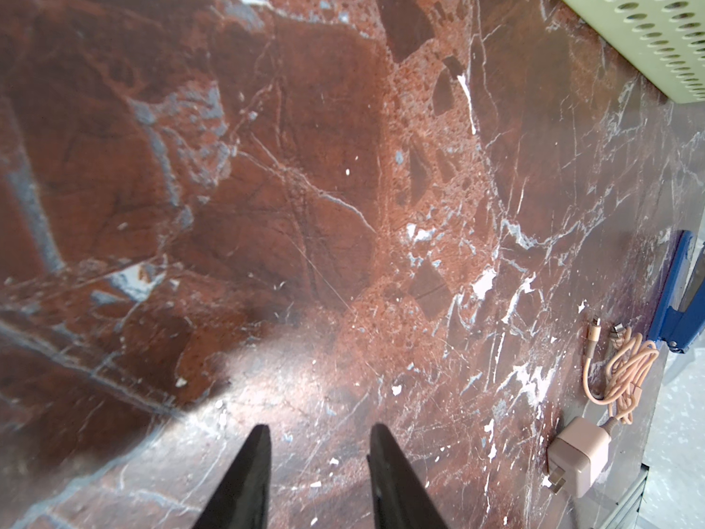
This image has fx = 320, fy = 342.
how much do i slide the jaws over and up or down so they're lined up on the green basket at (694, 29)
8.9 inches right / 4.6 inches up.

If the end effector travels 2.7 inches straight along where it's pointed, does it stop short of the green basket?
Yes.

